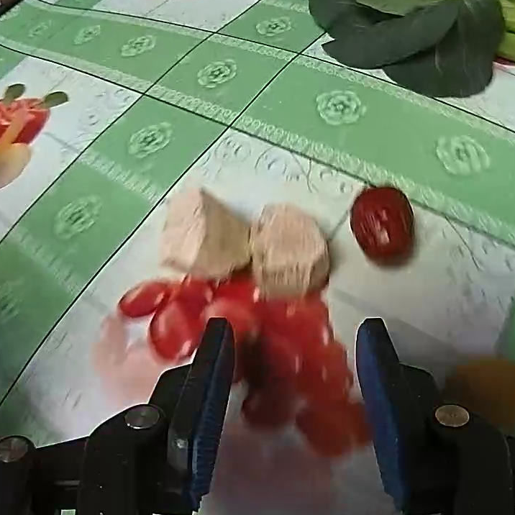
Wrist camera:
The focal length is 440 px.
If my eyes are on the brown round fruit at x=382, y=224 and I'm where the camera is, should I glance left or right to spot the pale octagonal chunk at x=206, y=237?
left
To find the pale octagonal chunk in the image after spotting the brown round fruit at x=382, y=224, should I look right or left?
left
